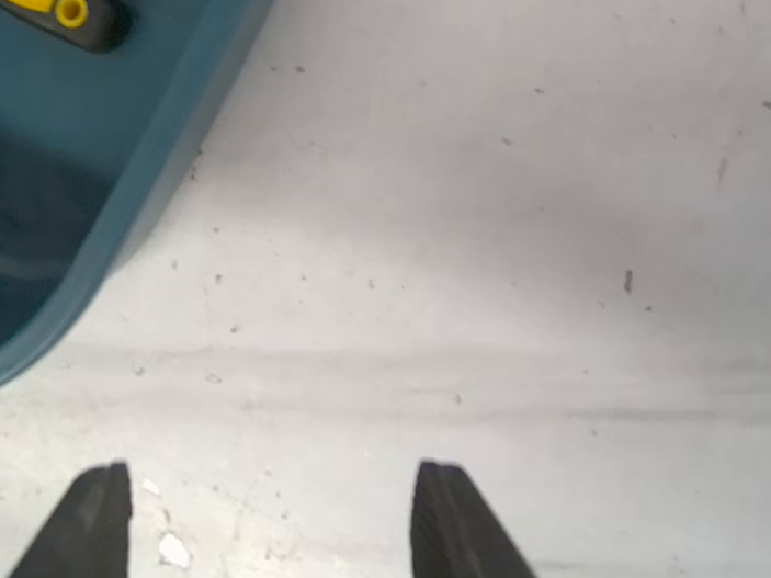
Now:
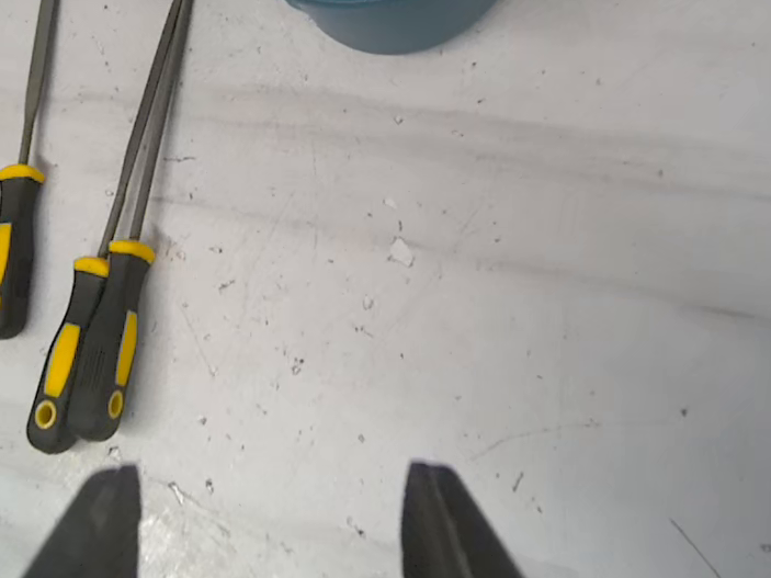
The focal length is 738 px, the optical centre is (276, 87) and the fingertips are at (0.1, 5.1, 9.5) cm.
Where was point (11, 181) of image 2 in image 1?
out of view
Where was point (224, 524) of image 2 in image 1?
out of view
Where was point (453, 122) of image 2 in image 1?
[207, 363]
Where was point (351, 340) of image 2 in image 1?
out of view
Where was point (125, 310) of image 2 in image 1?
out of view
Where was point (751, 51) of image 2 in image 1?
[540, 217]
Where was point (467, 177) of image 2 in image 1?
[236, 436]
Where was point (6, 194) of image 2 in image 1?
out of view
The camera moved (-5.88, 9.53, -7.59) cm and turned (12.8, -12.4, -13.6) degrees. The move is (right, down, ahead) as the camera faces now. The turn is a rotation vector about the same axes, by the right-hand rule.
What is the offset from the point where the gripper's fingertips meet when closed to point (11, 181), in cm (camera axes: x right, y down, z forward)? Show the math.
In image 1: out of view, so can't triangulate
Depth by eye: about 29.2 cm
Right of the camera: about -10.5 cm
Down from the camera: about 3.5 cm
From the fingertips = (right, down, depth) - fingertips = (-10.5, 3.5, 29.2) - (0.1, 5.1, 9.5) = (-10.6, -1.6, 19.7) cm
Between the fingers? no
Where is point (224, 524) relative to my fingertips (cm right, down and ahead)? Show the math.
In image 1: out of view, so can't triangulate
Depth by eye: about 22.9 cm
Right of the camera: about -1.6 cm
Down from the camera: about 12.7 cm
From the fingertips = (right, down, depth) - fingertips = (-1.6, 12.7, 22.9) - (0.1, 5.1, 9.5) = (-1.7, 7.6, 13.4) cm
Between the fingers? no
